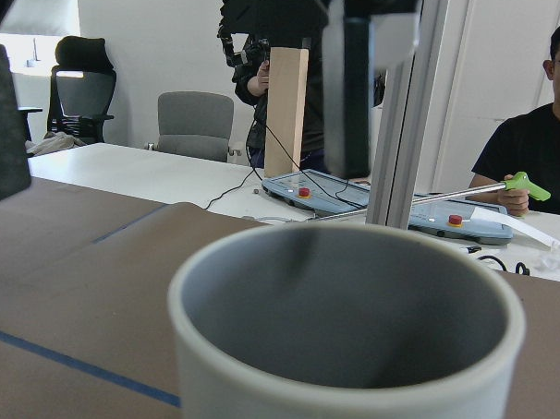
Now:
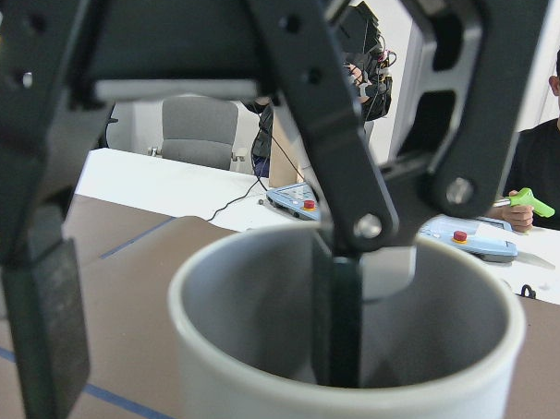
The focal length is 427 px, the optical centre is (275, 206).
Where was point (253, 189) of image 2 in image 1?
[248, 179]
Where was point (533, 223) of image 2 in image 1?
[529, 207]
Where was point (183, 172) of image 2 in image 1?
[178, 164]
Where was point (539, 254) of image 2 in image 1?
[534, 236]
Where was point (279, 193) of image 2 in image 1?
[274, 182]
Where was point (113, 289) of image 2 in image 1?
[104, 271]
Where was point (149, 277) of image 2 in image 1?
[141, 260]
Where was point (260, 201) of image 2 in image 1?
[255, 191]
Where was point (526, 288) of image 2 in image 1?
[520, 266]
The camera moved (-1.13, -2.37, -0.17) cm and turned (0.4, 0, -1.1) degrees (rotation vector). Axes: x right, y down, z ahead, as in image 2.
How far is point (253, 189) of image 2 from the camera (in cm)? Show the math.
Match in image 1: (248, 179)
Lens distortion: small
Corrected for the turn = (248, 179) rotated by (-0.4, 0, 1.1) degrees = (249, 181)
Disparity in y = 181 - 189 = -8 px, too small to triangulate
Depth by eye ~ 132.6 cm
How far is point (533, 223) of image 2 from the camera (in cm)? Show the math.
Match in image 1: (529, 207)
Lens distortion: small
Corrected for the turn = (529, 207) rotated by (-0.4, 0, 1.1) degrees = (529, 215)
Disparity in y = 215 - 223 = -8 px, too small to triangulate
Depth by eye ~ 136.1 cm
